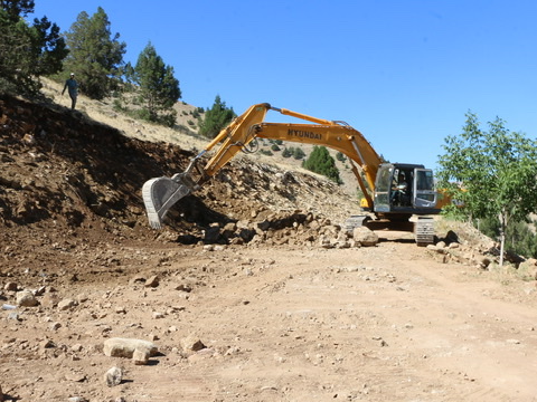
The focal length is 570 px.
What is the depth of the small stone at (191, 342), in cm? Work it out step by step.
Opposite edges: (180, 344), (204, 344)
True span ≈ 27.7 cm
Span in the image = 204 - 180 = 24 px
Depth = focal length × true span / span in the image = 570 × 27.7 / 24 = 657.9 cm
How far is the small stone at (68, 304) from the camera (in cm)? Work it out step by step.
Opposite edges: (57, 308), (76, 301)
True span ≈ 30.2 cm
Span in the image = √((76 - 57)² + (308 - 301)²) = 20 px
Depth = focal length × true span / span in the image = 570 × 30.2 / 20 = 860.7 cm
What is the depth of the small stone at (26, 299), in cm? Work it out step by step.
Opposite edges: (15, 300), (38, 300)
True span ≈ 32.9 cm
Span in the image = 38 - 15 = 23 px
Depth = focal length × true span / span in the image = 570 × 32.9 / 23 = 815.3 cm
